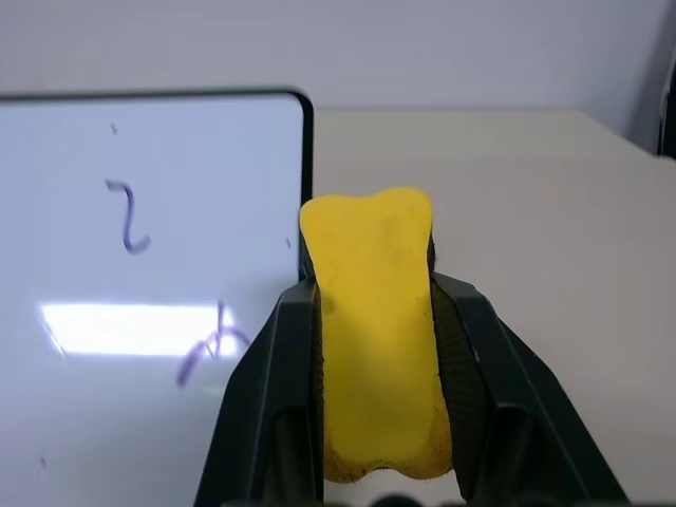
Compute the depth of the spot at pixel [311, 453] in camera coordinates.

~6 cm

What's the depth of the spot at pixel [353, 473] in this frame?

~8 cm

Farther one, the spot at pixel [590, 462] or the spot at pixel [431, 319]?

The spot at pixel [431, 319]

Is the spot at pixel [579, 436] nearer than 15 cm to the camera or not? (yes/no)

Yes

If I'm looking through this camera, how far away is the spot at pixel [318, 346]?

~8 cm

